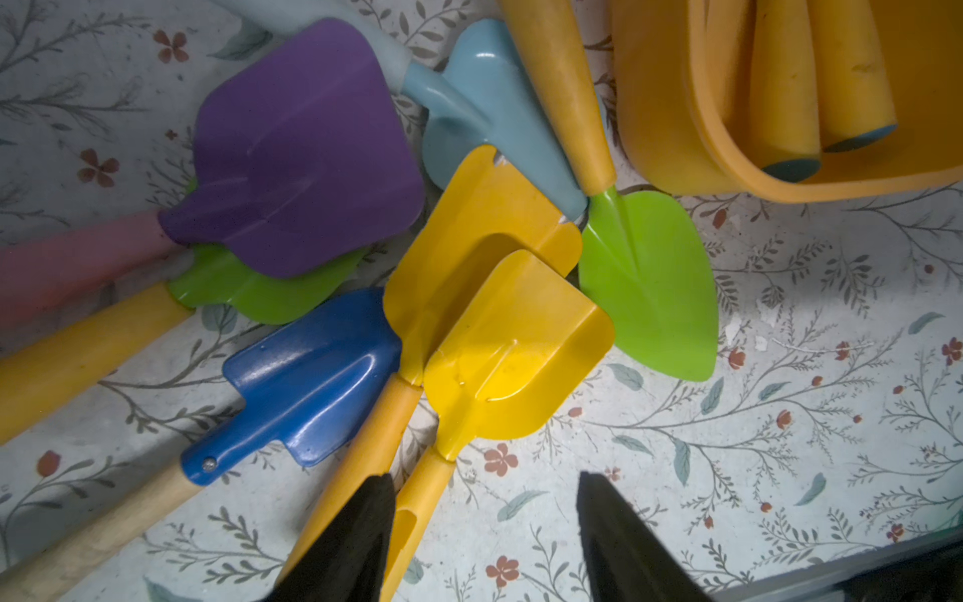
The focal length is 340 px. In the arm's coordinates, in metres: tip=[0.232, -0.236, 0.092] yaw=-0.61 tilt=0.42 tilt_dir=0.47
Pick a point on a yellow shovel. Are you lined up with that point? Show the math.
Yellow shovel: at (529, 337)
Spot straight below the gripper: (452, 403)
Offset right in the image ≈ 0.033 m
Offset up in the image ≈ 0.029 m
Image right, in the arm's axes = (cos(yaw), sin(yaw)) = (cos(-0.61), sin(-0.61)) = (0.820, -0.573)
Image up, in the arm's axes = (-sin(yaw), cos(yaw)) = (0.573, 0.820)
Move = offset right × image right + offset up × image up = 0.033 × (0.820, -0.573) + 0.029 × (0.573, 0.820) = (0.044, 0.005) m
New position = tip + move = (0.232, -0.236) + (0.044, 0.005) = (0.276, -0.231) m
Distance to move = √(0.044² + 0.005²) = 0.044 m
Lined up (within 0.02 m)? 0.044 ≥ 0.02, so no
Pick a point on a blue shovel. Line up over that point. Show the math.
Blue shovel: at (309, 377)
Spot straight below the gripper: (452, 403)
Offset right in the image ≈ -0.063 m
Offset up in the image ≈ 0.013 m
Image right, in the arm's axes = (cos(yaw), sin(yaw)) = (cos(-0.61), sin(-0.61)) = (0.820, -0.573)
Image up, in the arm's axes = (-sin(yaw), cos(yaw)) = (0.573, 0.820)
Move = offset right × image right + offset up × image up = -0.063 × (0.820, -0.573) + 0.013 × (0.573, 0.820) = (-0.044, 0.047) m
New position = tip + move = (0.232, -0.236) + (-0.044, 0.047) = (0.188, -0.189) m
Distance to move = √((-0.044)² + 0.047²) = 0.064 m
Already lined up (within 0.02 m)? 0.064 ≥ 0.02, so no
